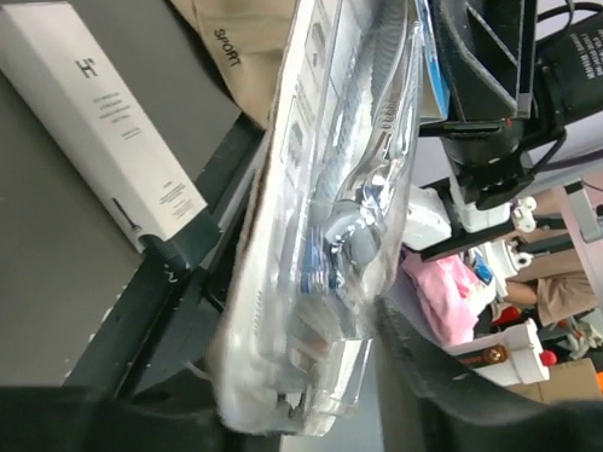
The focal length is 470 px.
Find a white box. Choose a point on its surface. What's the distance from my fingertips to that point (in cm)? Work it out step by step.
Where the fingertips would meet: pixel (330, 308), depth ~ 14.9 cm
White box: pixel (40, 44), depth ~ 28.3 cm
Ahead = object depth - fingertip depth = 28.3 - 14.9 = 13.4 cm
Right of the fingertips ~ -17.5 cm
Down from the fingertips ~ -14.2 cm
Straight-line distance = sqrt(ahead**2 + right**2 + down**2) = sqrt(13.4**2 + (-17.5)**2 + (-14.2)**2) = 26.2 cm
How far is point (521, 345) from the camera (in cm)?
67.9
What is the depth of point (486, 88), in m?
0.189
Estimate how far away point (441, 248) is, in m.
0.591
